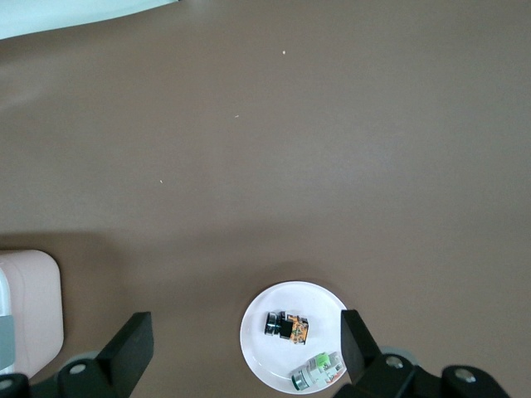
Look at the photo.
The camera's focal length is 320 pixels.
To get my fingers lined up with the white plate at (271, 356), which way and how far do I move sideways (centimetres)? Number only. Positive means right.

+2.1

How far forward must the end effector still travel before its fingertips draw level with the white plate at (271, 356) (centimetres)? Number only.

34.1

